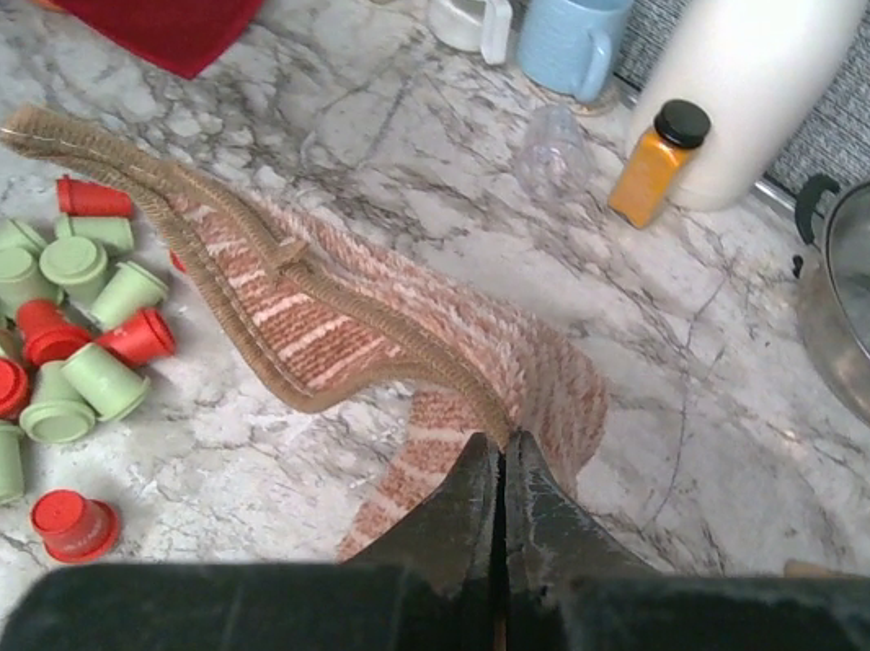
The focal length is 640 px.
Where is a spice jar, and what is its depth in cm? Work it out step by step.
Pixel: (663, 149)
Opposite edges: (624, 215), (693, 105)
Size in pixels = √((693 − 624)² + (215 − 105)²) = 130 px
True size ≈ 10.7 cm
Depth = focal length × true size / size in pixels = 640 × 10.7 / 130 = 52.7 cm
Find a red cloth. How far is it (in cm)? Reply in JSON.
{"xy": [177, 22], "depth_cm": 55.6}
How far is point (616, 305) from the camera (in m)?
0.533
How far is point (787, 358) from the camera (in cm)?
55.0
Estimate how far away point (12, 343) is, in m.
0.385
